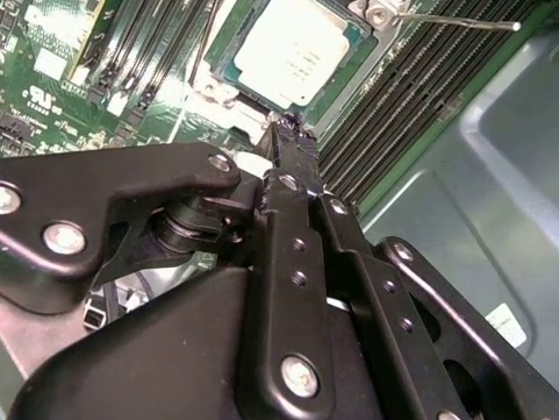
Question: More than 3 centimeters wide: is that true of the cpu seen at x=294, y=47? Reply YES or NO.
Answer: YES

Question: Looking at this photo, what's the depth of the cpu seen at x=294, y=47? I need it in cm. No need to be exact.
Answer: It's roughly 21 centimeters from the lens.

